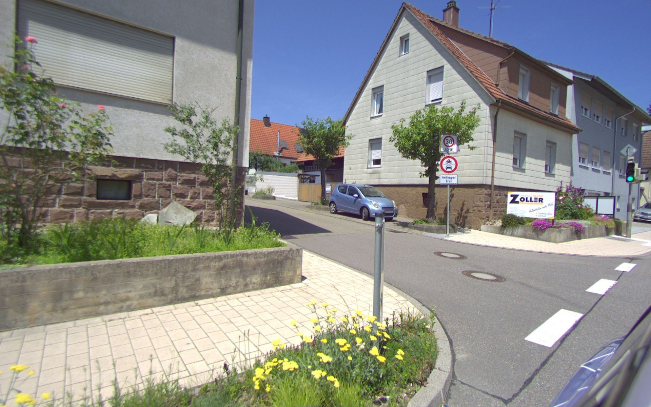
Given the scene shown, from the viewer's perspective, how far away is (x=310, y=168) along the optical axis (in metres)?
32.3

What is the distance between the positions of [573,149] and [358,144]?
11.4m

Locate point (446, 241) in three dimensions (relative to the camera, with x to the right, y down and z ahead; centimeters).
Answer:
(371, 120, 999)

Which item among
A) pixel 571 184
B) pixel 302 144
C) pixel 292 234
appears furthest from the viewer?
pixel 571 184

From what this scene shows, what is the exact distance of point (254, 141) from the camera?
42.3 meters

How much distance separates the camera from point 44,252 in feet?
12.7

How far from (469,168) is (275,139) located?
3355cm

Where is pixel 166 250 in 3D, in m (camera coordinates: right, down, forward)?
(-1.98, 0.62, 4.31)

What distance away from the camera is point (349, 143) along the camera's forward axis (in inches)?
732

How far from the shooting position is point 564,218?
47.9 ft

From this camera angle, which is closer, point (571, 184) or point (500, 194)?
point (500, 194)

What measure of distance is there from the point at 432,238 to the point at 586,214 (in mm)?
9320

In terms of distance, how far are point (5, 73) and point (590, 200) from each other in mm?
21683

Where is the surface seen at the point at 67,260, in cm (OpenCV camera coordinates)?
(-279, 65, 370)

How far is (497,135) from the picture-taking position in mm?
13437

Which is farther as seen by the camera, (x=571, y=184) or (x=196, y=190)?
(x=571, y=184)

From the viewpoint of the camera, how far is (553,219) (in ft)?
45.2

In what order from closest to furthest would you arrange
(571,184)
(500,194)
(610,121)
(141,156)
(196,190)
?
(141,156) < (196,190) < (500,194) < (571,184) < (610,121)

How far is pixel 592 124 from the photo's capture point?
65.4 feet

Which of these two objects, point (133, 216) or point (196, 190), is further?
point (196, 190)

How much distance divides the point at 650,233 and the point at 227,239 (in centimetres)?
2096

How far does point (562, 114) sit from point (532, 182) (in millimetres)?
4531

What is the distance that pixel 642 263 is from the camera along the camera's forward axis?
27.2ft
